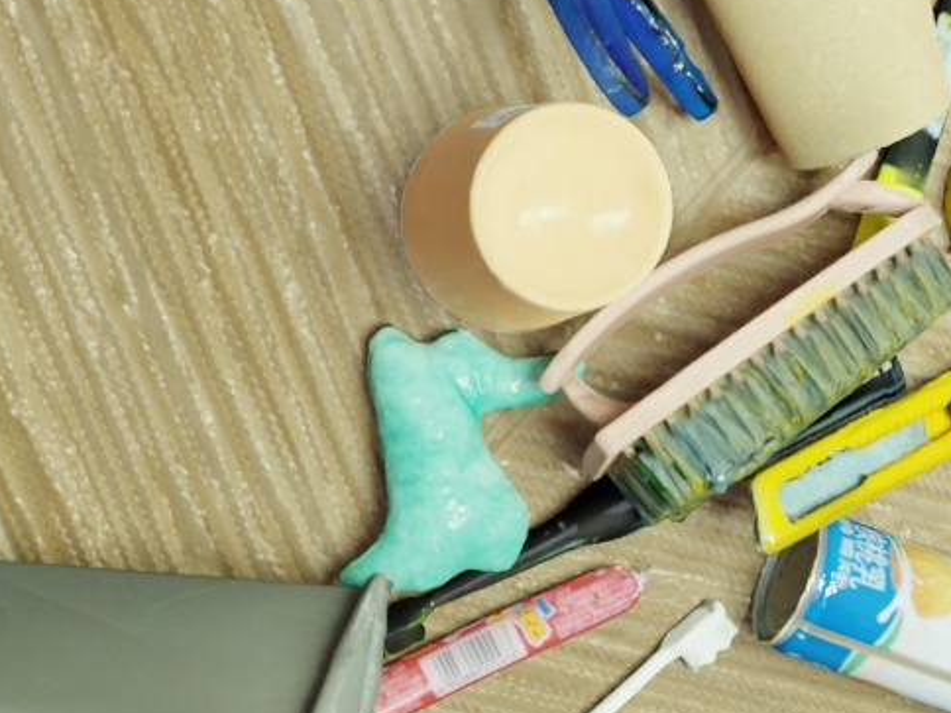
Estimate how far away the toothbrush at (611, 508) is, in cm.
63.4
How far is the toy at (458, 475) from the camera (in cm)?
61.1
